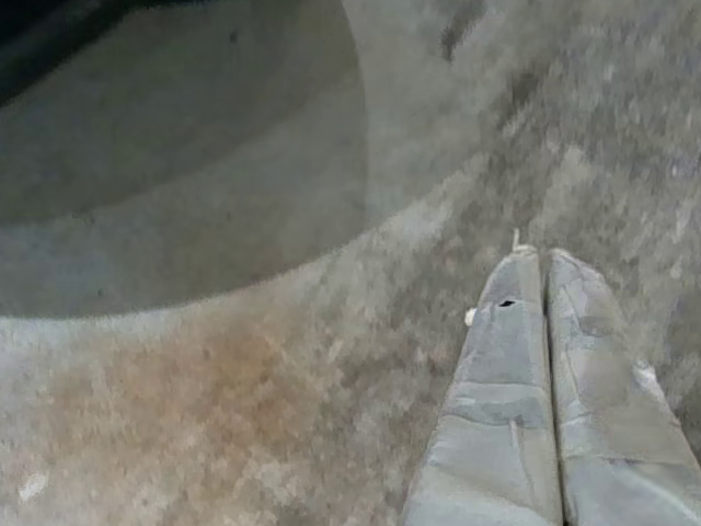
Could you estimate how far the surface at (9, 367) is from the camera (meters)? Roughly is fine.
About 0.72 metres from the camera.

How far is the surface at (204, 471) from me, looking through this camera (meters)? Roughly is fine.
Maybe 0.65 metres.

i need the depth for the surface at (348, 516)
Use meters. Roughly is fine.
About 0.62 metres from the camera.

If I'm looking through this camera, how far away is the surface at (549, 199) (meters)? Roughly is fine.
Roughly 0.68 metres.

How far does the surface at (90, 359) lie from the point of view of this shot (meters)? Roughly is fine.
Its depth is about 0.71 metres.

How far is the surface at (118, 438) from me, looking through this camera (meters)? Roughly is fine.
The camera is 0.68 metres from the surface at (118, 438).

depth from camera for the surface at (179, 178)
Use meters. Roughly is fine.
Roughly 0.76 metres.

